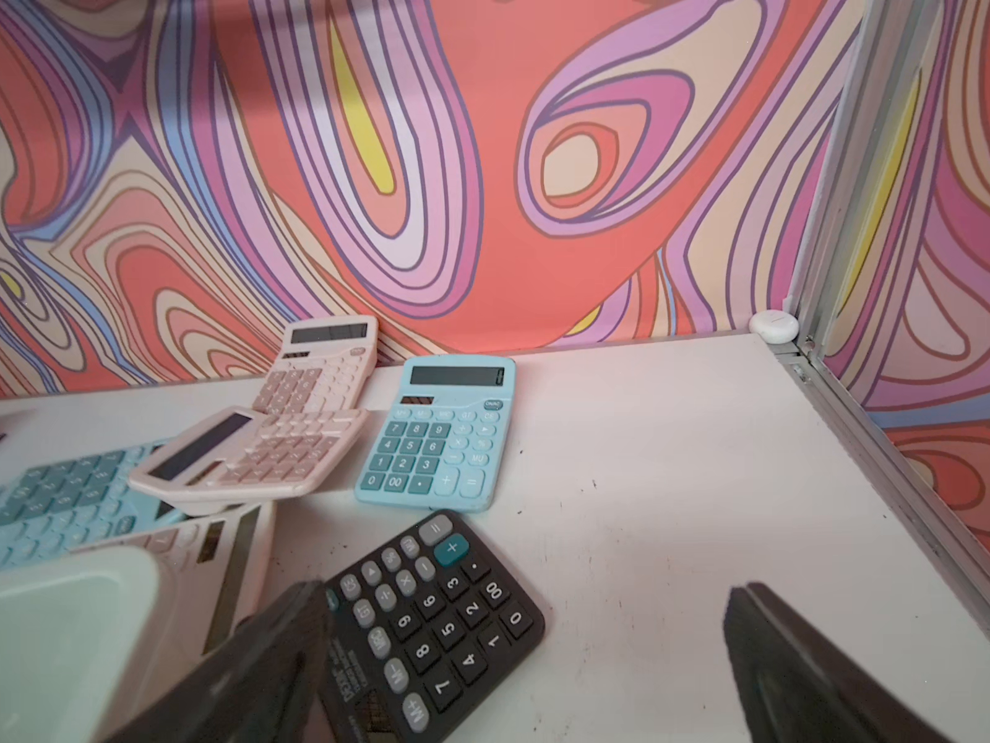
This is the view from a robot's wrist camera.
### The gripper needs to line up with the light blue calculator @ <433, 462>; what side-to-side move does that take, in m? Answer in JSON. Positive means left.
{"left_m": 0.088}

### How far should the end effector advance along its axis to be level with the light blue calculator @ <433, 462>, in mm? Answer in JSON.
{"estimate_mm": 218}

